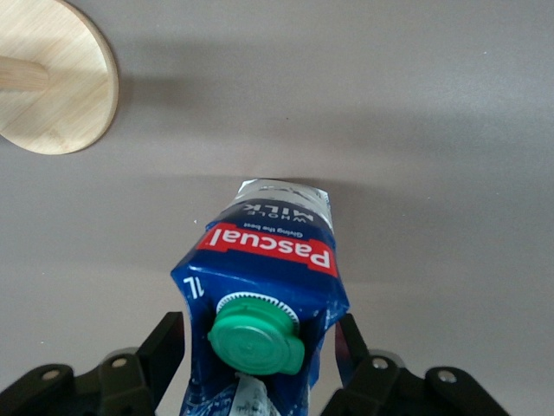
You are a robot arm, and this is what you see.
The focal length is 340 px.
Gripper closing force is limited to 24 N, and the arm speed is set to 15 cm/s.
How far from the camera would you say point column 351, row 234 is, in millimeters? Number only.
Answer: 306
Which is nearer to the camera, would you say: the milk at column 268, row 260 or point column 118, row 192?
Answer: milk at column 268, row 260
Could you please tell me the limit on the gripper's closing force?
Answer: 24 N
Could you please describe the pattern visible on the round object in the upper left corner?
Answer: It has a pale, streaked wood grain.
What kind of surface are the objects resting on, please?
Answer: A plain grey surface
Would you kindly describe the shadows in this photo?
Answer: Soft and diffuse
